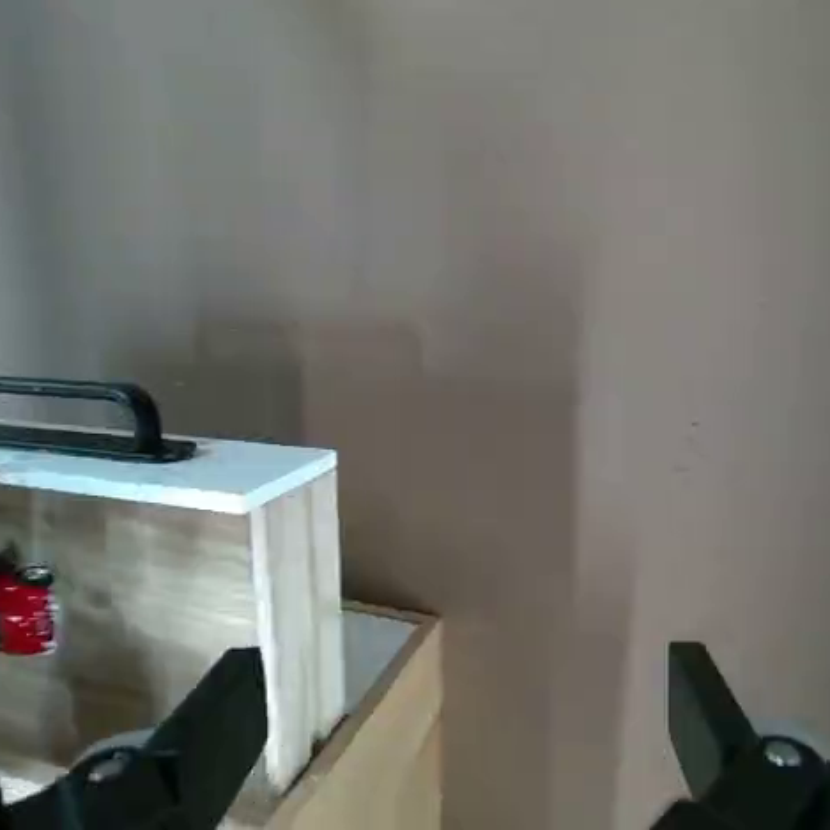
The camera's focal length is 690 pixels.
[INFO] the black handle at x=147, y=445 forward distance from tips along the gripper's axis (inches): 7
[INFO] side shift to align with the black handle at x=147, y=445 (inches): left 7
